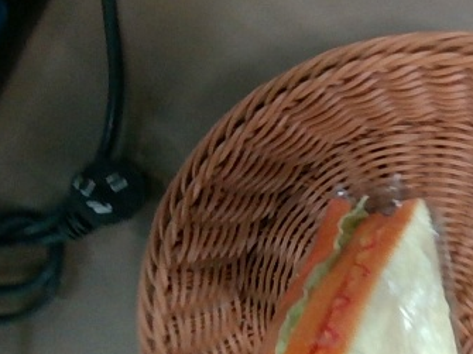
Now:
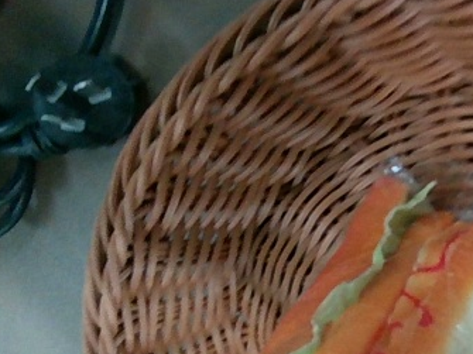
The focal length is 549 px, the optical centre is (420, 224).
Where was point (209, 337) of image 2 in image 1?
[226, 340]
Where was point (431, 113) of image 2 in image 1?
[352, 152]
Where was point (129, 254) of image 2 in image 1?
[168, 283]
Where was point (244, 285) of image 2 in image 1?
[245, 298]
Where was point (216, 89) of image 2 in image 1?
[218, 160]
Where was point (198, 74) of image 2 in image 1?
[204, 153]
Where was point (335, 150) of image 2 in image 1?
[294, 188]
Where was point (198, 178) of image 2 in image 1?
[207, 222]
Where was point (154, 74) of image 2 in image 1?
[151, 163]
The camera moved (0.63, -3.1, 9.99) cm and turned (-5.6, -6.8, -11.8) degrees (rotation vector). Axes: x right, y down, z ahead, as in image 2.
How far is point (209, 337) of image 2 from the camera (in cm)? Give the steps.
Same point in image 1: (226, 340)
Lens distortion: small
Corrected for the turn = (226, 340) rotated by (5.6, 6.8, 11.8) degrees = (285, 249)
Shift in y = 249 − 337 = -88 px
Pixels from centre = 249 − 224 = 25 px
Depth = (focal length × move down − pixels from centre × move ahead) ÷ shift = (549 × (-3.1) − 25 × 9.99) ÷ (-88) = (-1701.9 − 249.75) ÷ (-88) = -1951.65 ÷ (-88) = 22.2 cm
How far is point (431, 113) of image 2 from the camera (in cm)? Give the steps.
Same point in image 1: (352, 152)
Lens distortion: small
Corrected for the turn = (352, 152) rotated by (5.6, 6.8, 11.8) degrees = (438, 92)
Shift in y = 92 − 113 = -21 px
Pixels from centre = 92 − 224 = -132 px
Depth = (focal length × move down − pixels from centre × move ahead) ÷ shift = (549 × (-3.1) − (-132) × 9.99) ÷ (-21) = (-1701.9 − (-1318.68)) ÷ (-21) = -383.22 ÷ (-21) = 18.2 cm
